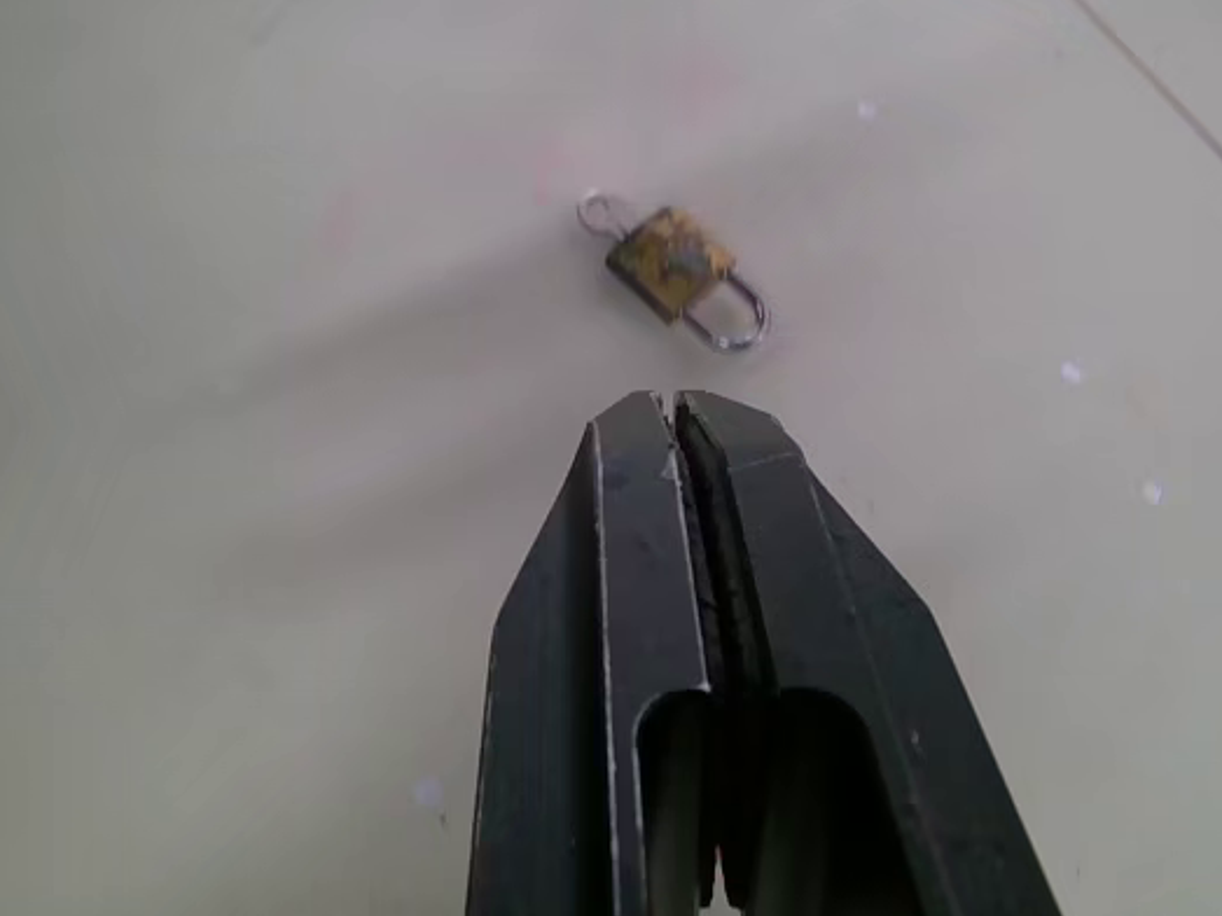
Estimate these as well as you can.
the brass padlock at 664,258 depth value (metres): 0.22
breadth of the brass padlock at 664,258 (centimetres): 2
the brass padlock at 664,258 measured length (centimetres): 6
